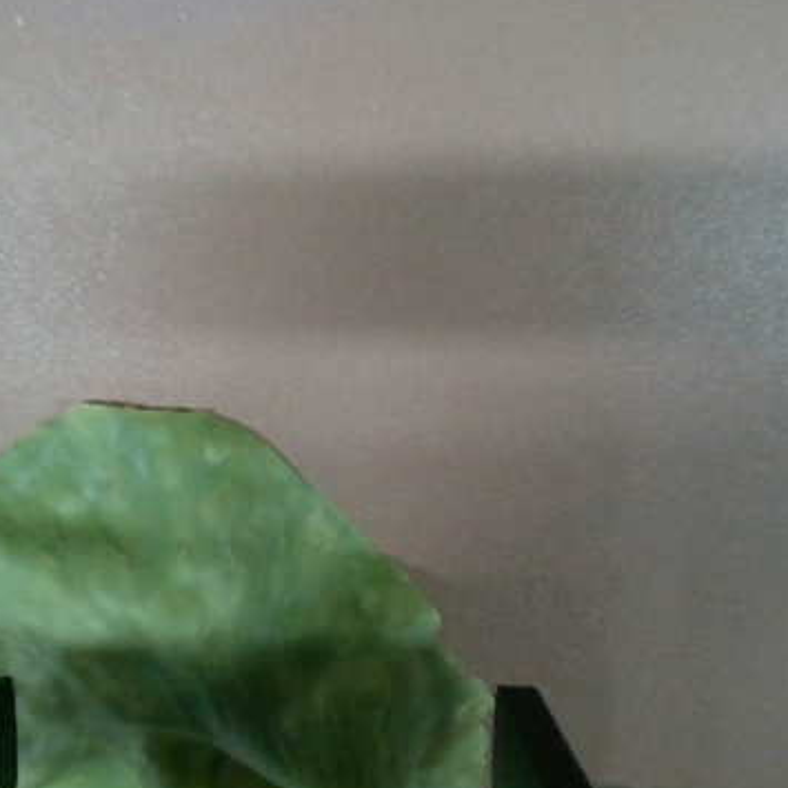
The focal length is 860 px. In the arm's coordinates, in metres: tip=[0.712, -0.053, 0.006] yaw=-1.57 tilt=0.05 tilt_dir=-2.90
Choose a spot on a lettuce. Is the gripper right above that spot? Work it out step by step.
Lettuce: at (196, 673)
Where the gripper would land: (254, 730)
Offset right in the picture: about -0.010 m
Offset up in the picture: about 0.014 m
Picture right, in the arm's axes = (cos(yaw), sin(yaw)) = (cos(-1.57), sin(-1.57)) = (0.001, -1.000)
Picture up, in the arm's axes = (-sin(yaw), cos(yaw)) = (1.000, 0.001)
Move = offset right * picture right + offset up * picture up = -0.010 * (0.001, -1.000) + 0.014 * (1.000, 0.001) = (0.014, 0.010) m
Goal = tip + move = (0.712, -0.053) + (0.014, 0.010) = (0.726, -0.043) m
Distance to move = sqrt(0.014^2 + 0.010^2) = 0.017 m
Lined up (within 0.02 m)? 0.017 < 0.02, so yes
